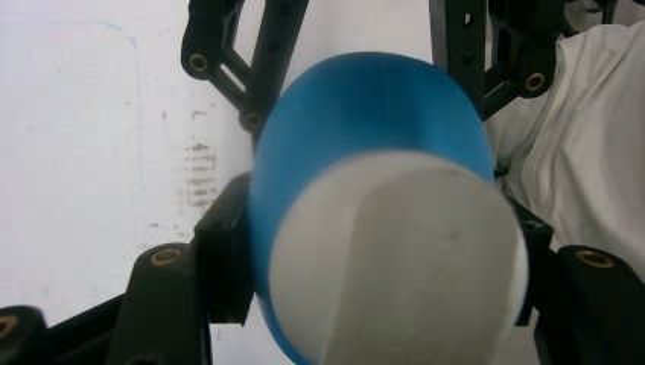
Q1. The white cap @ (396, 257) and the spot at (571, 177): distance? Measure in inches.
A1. 17.6 inches

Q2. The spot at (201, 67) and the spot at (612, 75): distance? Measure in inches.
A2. 19.0 inches

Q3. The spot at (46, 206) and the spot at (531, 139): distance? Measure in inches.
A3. 22.9 inches

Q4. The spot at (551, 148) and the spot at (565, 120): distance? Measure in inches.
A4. 1.4 inches

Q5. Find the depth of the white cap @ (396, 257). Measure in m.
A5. 0.053 meters

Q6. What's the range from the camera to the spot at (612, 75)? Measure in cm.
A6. 38.5 centimeters

